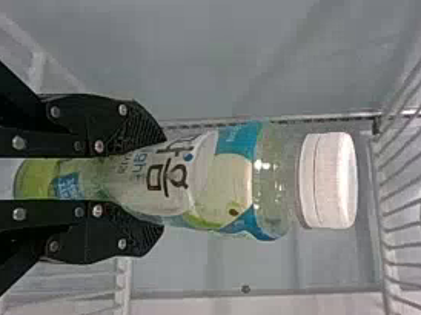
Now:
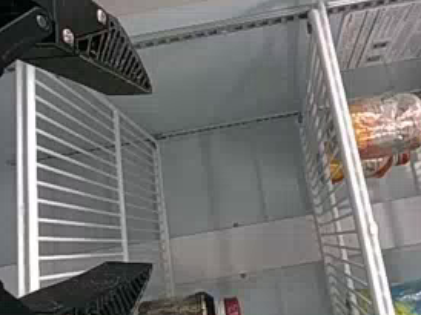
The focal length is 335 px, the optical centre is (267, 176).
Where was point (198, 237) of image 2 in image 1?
[181, 305]
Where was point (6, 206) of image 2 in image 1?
out of view
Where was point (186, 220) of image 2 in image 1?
[166, 270]
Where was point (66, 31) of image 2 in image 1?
moved
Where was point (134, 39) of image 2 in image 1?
out of view
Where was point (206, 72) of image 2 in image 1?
out of view
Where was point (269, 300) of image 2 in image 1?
out of view
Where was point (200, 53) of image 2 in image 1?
out of view
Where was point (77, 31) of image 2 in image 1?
moved
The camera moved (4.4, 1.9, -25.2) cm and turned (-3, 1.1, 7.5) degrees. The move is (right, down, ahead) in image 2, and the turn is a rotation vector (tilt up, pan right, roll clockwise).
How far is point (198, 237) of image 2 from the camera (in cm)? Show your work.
Same point in image 1: (181, 305)
Lens distortion: small
Without the rotation = (181, 305) rotated by (3, -1.1, -7.5) degrees = (192, 296)
Shift in y = 296 - 237 = 59 px
Pixels from centre = 296 - 176 = 120 px
Depth = (focal length · move down - pixels from centre · move ahead) / shift = (335 · 1.9 - 120 · (-25.2)) / 59 = (636.5 - (-3024)) / 59 = 3660.5 / 59 = 62.0 cm
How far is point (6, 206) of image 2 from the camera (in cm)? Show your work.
Same point in image 1: out of view, so can't triangulate
Depth ≈ 65.0 cm
